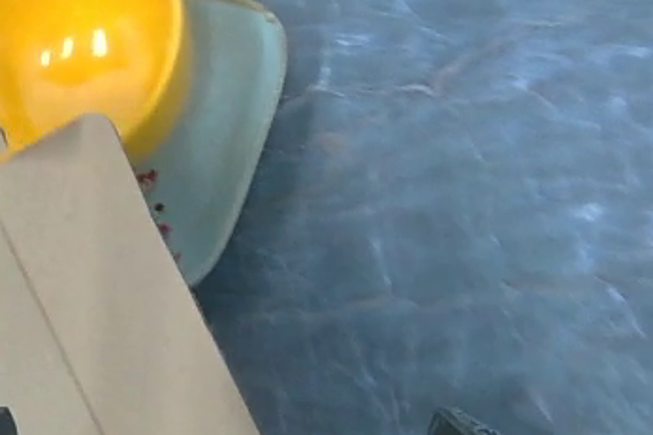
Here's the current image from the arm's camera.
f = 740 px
Q: If the gripper travels 280 millimeters the way it's pointing, do its fingertips stop short of the point level with the yellow bowl seen at (64, 27)?
A: no
Q: With the gripper held fixed, is a leftward move what the yellow bowl seen at (64, 27) needs to line up with it?
A: no
